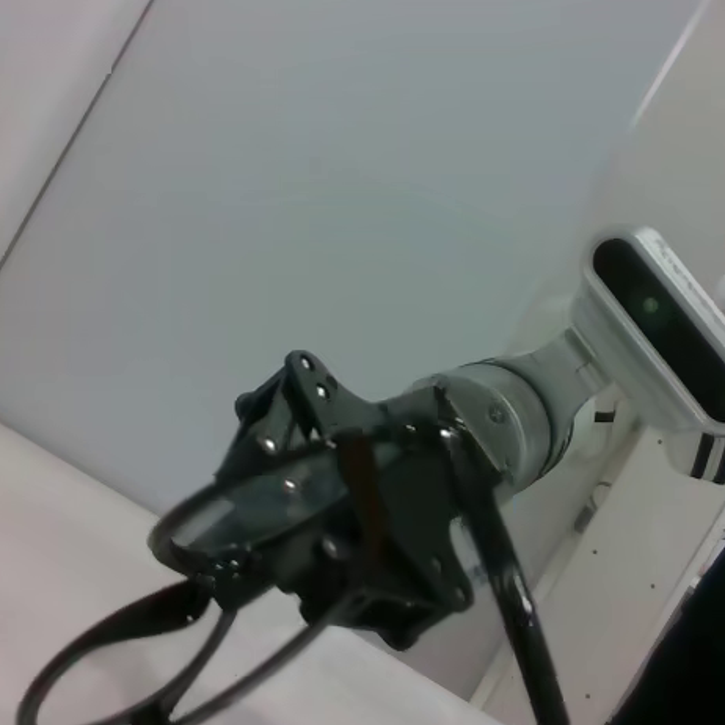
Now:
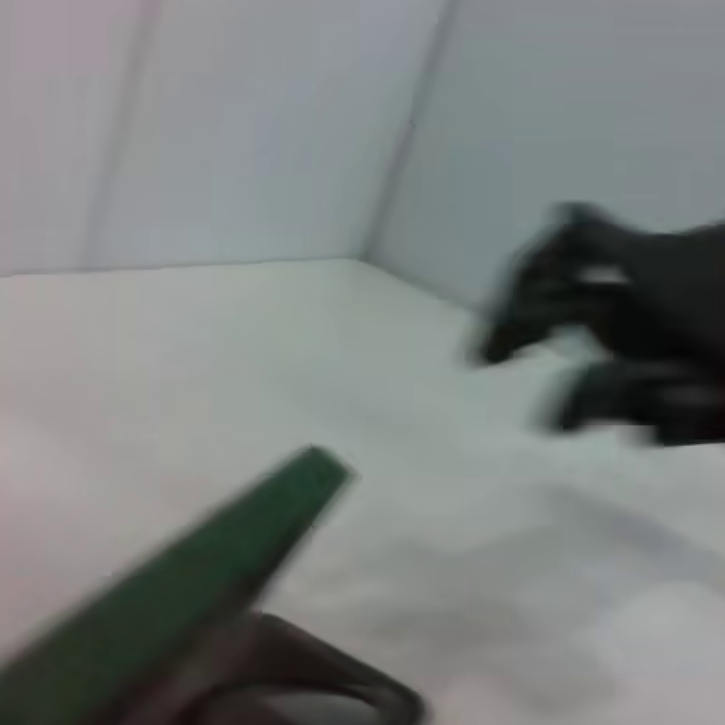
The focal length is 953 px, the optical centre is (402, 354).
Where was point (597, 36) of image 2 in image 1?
[250, 187]
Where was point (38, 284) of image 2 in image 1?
out of view
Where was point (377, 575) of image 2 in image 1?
out of view
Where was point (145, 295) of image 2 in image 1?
out of view
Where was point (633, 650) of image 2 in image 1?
out of view
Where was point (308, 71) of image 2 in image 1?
out of view
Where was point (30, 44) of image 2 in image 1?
out of view
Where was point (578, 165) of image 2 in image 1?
[217, 315]
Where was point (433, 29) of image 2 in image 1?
[71, 140]
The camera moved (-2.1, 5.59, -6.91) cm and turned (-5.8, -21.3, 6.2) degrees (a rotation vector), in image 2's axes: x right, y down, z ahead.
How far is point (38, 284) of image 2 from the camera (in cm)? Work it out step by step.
In image 1: out of view, so can't triangulate
Depth by eye ≈ 56.2 cm
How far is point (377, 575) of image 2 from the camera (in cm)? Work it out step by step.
In image 1: out of view, so can't triangulate
Depth by eye ≈ 40.3 cm
